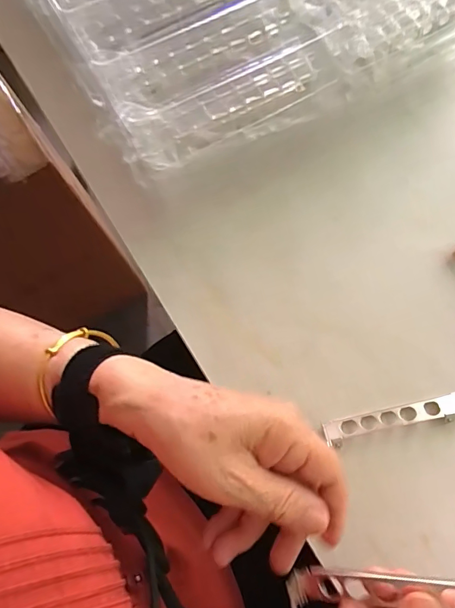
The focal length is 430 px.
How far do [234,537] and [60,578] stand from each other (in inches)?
3.81

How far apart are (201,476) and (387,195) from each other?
289mm

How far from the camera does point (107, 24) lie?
0.399 m

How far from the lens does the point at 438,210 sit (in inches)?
14.73

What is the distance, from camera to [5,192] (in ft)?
2.562

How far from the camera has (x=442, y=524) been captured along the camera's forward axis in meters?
0.269

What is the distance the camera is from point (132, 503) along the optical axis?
0.905 ft

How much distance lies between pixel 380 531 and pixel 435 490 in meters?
0.051

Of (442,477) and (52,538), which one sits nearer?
(52,538)

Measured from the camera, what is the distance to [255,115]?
35.7cm

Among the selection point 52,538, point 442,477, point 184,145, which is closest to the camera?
point 52,538

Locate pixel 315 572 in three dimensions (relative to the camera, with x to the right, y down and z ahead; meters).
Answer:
(0.050, 0.152, 0.215)

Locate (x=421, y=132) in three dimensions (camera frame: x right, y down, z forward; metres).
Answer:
(0.185, -0.150, 0.406)

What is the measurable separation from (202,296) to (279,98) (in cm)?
16.1

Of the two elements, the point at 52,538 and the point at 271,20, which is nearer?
the point at 52,538

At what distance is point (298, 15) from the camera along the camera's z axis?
37.2 cm

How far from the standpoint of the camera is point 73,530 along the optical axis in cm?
23.0

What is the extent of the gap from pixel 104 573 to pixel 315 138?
369mm

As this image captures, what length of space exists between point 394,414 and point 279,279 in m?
0.146

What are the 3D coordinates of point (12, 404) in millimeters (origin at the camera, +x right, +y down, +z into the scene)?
(-136, 73, 310)

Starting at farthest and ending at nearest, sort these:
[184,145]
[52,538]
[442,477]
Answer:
[184,145] > [442,477] > [52,538]

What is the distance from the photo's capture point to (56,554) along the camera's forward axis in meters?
0.212
